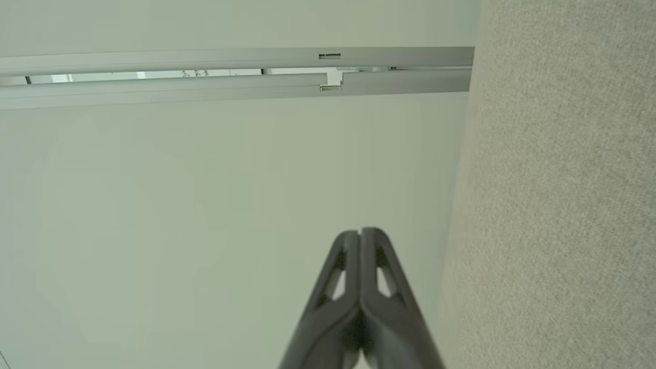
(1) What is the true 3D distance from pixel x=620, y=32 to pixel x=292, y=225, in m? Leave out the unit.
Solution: 0.663
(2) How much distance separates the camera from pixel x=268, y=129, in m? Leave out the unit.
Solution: 0.718
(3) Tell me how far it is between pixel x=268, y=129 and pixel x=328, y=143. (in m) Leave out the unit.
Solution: 0.101
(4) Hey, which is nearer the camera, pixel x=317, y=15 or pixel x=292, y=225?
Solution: pixel x=317, y=15
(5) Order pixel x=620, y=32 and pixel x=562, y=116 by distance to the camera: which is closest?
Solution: pixel x=620, y=32
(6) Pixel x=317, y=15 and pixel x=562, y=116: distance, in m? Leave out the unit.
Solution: 0.515
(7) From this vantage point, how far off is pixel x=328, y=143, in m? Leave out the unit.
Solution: 0.730
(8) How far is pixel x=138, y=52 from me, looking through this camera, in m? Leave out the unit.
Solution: 0.664
